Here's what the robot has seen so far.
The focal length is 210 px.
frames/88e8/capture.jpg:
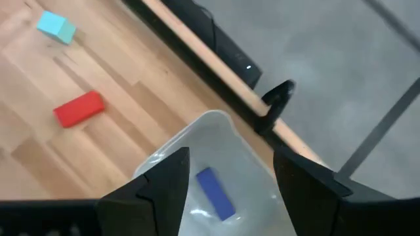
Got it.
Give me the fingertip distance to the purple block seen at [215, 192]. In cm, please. 22.3 cm
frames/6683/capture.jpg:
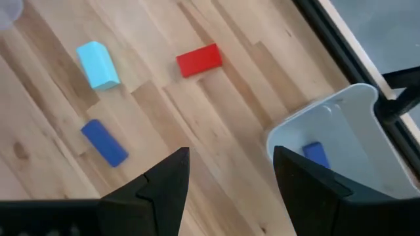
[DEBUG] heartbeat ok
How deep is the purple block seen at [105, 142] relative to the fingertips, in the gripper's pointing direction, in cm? 18.5 cm
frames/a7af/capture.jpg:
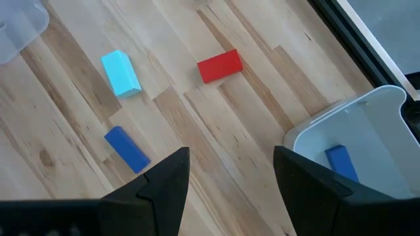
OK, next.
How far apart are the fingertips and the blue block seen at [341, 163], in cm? 25.9 cm
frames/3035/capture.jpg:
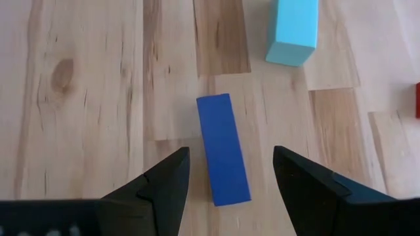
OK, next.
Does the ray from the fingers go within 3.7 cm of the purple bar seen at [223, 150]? yes
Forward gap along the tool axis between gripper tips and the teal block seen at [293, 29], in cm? 6.6 cm
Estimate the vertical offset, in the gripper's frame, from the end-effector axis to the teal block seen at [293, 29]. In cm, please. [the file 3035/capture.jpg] up: 6.2 cm
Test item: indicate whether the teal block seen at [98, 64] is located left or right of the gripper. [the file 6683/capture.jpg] left
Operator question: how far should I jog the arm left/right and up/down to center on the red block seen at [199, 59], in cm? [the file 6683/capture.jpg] left: 3.2 cm / up: 2.8 cm
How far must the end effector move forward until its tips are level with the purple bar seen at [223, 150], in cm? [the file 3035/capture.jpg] 3.4 cm
